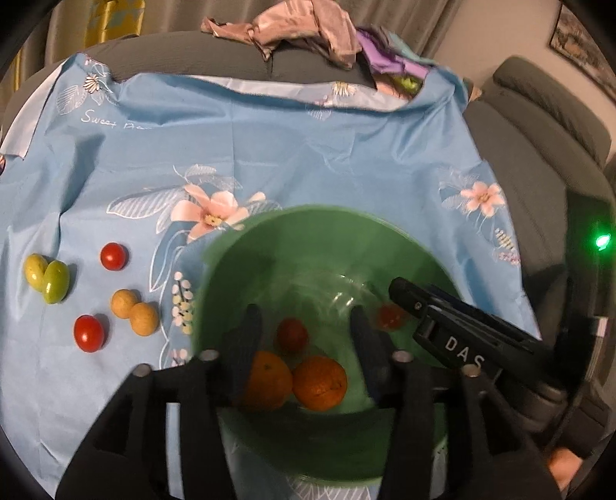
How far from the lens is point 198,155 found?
1.011 ft

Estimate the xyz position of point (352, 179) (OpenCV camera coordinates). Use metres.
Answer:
(0.075, -0.125, 0.390)

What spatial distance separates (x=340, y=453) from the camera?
0.121 meters

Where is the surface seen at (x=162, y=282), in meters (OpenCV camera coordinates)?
(-0.135, 0.028, 0.187)

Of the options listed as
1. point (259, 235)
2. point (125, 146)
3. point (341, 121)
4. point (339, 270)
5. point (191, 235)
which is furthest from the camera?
point (341, 121)

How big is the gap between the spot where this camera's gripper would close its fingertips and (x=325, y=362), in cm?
5.1

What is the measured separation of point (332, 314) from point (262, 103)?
17.14 inches

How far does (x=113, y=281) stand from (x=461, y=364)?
269 millimetres

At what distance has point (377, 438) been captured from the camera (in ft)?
0.436

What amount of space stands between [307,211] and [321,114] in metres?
0.389

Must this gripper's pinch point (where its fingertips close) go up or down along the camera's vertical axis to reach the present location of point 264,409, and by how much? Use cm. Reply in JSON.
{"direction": "down", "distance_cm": 6.9}

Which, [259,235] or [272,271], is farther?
[272,271]

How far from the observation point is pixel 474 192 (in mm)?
445

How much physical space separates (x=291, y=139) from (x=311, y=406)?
1.354 ft

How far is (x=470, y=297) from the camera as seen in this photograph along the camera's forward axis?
1.033ft

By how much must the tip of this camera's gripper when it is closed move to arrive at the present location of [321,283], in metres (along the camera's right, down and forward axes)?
(0.012, -0.004, 0.098)

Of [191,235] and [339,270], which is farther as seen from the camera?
[339,270]

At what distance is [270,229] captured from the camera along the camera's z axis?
17.4cm

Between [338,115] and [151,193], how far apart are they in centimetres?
42.1

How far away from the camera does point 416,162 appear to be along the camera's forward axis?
1.644 ft

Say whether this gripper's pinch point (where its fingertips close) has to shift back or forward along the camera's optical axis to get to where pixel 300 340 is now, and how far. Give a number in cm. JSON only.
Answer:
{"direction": "forward", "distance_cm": 4.6}

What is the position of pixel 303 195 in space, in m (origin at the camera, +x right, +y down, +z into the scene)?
(-0.007, -0.075, 0.314)

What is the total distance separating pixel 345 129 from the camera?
0.414 m

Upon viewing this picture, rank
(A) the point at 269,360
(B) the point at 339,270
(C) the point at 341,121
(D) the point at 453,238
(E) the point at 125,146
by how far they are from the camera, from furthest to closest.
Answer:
(C) the point at 341,121, (D) the point at 453,238, (E) the point at 125,146, (B) the point at 339,270, (A) the point at 269,360

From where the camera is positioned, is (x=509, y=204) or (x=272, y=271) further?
(x=509, y=204)

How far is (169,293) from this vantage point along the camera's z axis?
0.181m

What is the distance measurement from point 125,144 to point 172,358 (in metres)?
0.375
